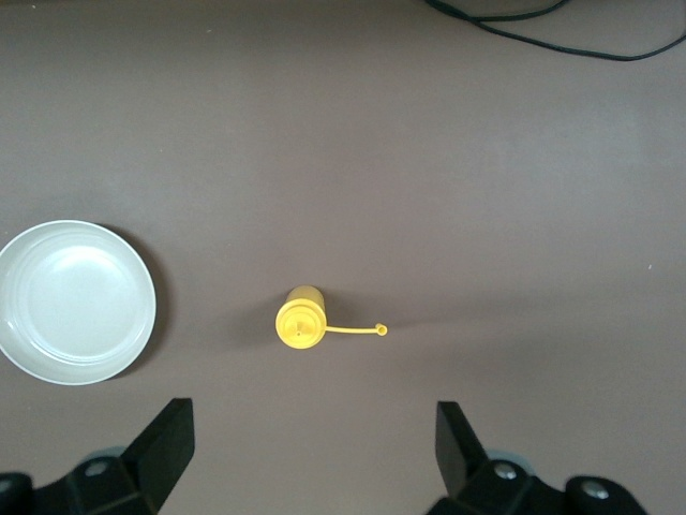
Between the surface at column 348, row 347 and the yellow squeeze bottle near column 302, row 318, the distance is 17.1cm.
From the surface at column 326, row 120 to the surface at column 321, row 221 it is 12.5cm.
In this image, the depth of the surface at column 326, row 120 is roughly 51.4cm.
The camera sees the yellow squeeze bottle near column 302, row 318 at a depth of 37.9cm.
Along the camera's viewing axis, the surface at column 553, row 353 is 54.6cm out.
